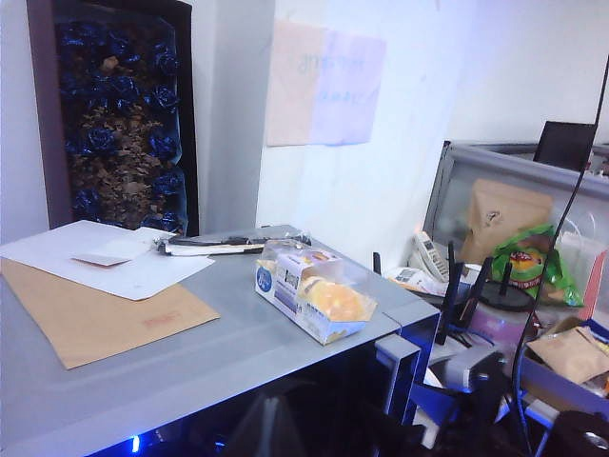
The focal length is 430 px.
Measured against the claw, the brown envelope at (96,319) lies left.
The approach depth from the fingertips to the brown envelope at (96,319) is about 248 millimeters.
